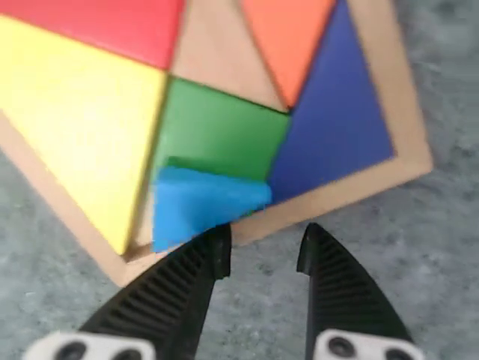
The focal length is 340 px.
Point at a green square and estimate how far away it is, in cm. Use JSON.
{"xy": [220, 131], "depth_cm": 10.5}
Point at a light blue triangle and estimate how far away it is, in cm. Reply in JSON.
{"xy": [201, 205], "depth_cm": 11.2}
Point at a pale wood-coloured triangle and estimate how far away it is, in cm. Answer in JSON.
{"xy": [214, 61], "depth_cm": 9.6}
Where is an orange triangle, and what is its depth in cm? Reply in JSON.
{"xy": [288, 34], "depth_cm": 9.2}
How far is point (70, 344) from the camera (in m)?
0.072
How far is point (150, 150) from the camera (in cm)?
10.8
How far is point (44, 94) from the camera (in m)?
0.100
